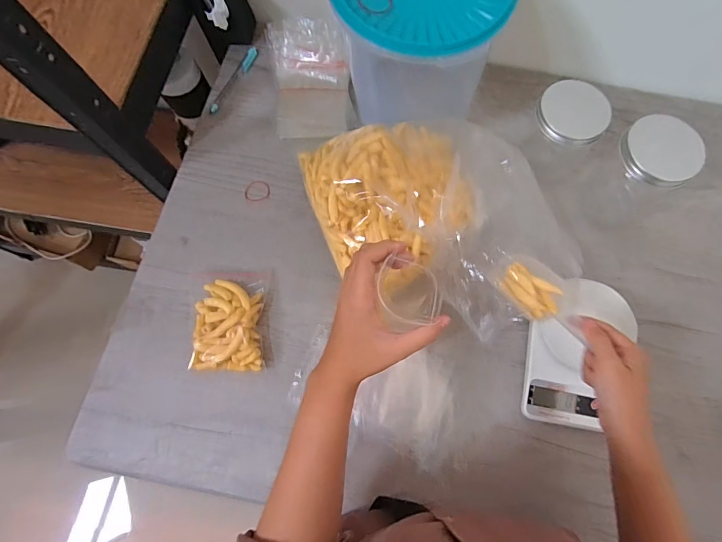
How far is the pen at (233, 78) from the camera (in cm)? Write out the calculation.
Opposite edges: (257, 47), (209, 114)
Actual size parallel to the image plane ≈ 12.6 cm
Size in pixels = √((257 - 209)² + (114 - 47)²) = 82 px
Focal length ≈ 380 px
Depth = focal length × actual size / size in pixels = 380 × 12.6 / 82 = 58.4 cm
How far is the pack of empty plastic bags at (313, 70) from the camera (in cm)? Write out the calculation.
Opposite edges: (302, 17), (318, 139)
Actual size parallel to the image plane ≈ 18.0 cm
Size in pixels = √((318 - 302)² + (139 - 17)²) = 123 px
Depth = focal length × actual size / size in pixels = 380 × 18.0 / 123 = 55.6 cm
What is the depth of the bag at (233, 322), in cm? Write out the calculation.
Opposite edges: (228, 272), (228, 371)
Actual size parallel to the image plane ≈ 12.1 cm
Size in pixels = 371 - 272 = 99 px
Depth = focal length × actual size / size in pixels = 380 × 12.1 / 99 = 46.4 cm
